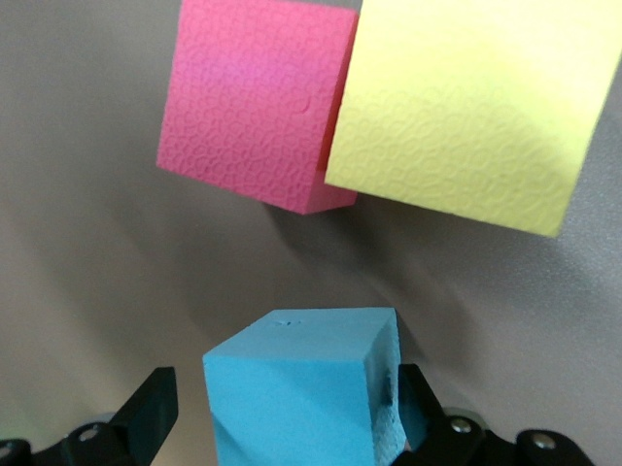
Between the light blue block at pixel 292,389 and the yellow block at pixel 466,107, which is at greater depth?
the light blue block
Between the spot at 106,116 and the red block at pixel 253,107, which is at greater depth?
the spot at 106,116
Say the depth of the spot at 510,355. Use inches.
6.0 in
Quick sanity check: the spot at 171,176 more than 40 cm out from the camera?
no
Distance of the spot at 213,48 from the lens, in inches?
4.6 in
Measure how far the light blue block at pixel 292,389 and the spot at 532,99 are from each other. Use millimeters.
105 mm
